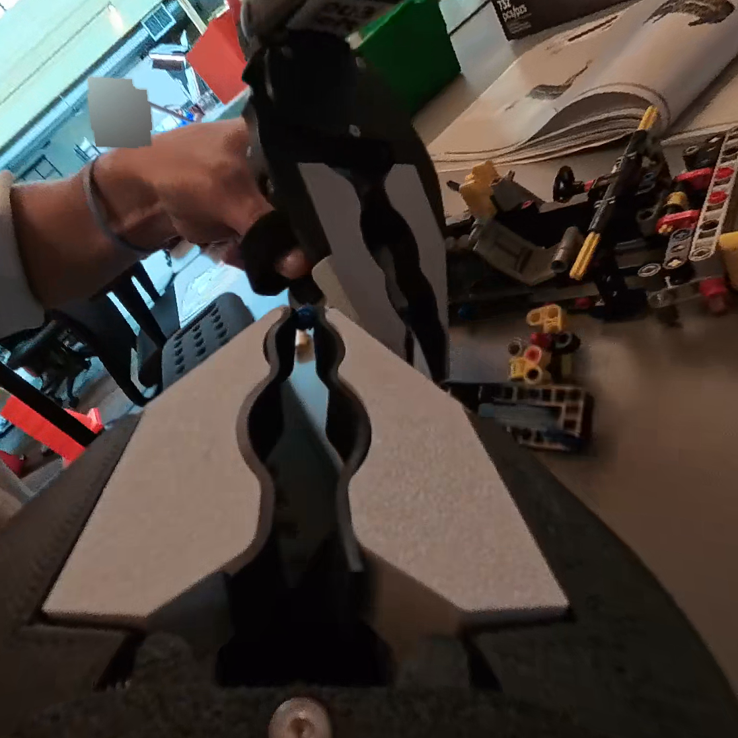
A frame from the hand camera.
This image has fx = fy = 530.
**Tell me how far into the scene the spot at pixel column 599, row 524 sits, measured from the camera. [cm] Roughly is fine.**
8 centimetres

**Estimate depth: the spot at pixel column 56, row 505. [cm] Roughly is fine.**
7 centimetres

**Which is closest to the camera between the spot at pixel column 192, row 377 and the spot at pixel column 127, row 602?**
the spot at pixel column 127, row 602

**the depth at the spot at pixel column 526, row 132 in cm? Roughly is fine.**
42 centimetres

